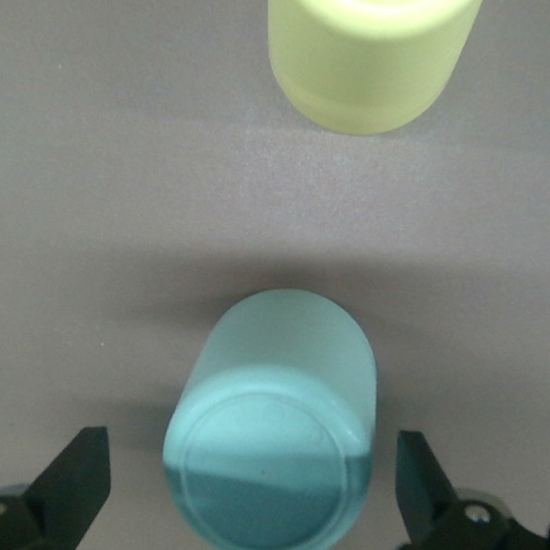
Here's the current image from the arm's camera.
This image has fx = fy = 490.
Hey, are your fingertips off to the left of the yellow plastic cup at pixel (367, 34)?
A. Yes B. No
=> A. Yes
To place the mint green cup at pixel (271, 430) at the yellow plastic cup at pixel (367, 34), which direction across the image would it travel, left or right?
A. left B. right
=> B. right
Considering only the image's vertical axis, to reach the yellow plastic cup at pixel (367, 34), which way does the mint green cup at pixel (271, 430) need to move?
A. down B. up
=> B. up
